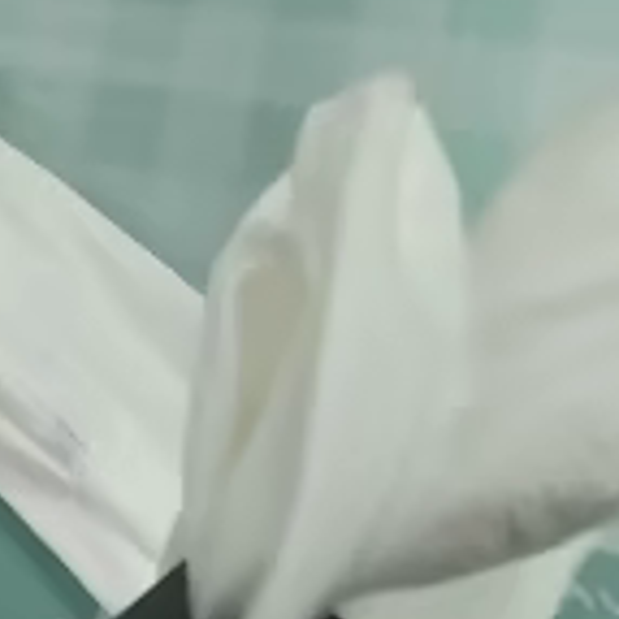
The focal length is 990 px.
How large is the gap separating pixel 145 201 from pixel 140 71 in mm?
64

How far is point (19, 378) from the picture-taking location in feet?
1.413

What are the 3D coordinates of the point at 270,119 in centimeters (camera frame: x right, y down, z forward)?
(-1.8, -8.7, 46.6)

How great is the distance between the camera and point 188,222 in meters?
0.463

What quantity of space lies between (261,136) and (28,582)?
230mm

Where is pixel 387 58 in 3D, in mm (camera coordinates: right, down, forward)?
(34, -112, 462)

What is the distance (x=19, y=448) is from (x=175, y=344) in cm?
8.3

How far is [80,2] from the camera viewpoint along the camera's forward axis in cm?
49.1

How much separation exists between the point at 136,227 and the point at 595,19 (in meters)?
0.219

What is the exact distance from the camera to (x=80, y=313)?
1.452 feet

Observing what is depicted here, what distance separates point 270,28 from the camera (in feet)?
1.554

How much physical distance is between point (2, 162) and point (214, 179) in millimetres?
101

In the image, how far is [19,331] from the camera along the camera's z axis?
1.440ft

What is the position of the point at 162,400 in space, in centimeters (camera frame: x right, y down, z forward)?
(-6.4, 4.0, 43.0)

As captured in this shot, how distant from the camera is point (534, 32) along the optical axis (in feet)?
1.486

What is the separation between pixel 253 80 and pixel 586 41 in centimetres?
14.5

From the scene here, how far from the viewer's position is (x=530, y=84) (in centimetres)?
44.9

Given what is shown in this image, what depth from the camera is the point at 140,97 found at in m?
0.477
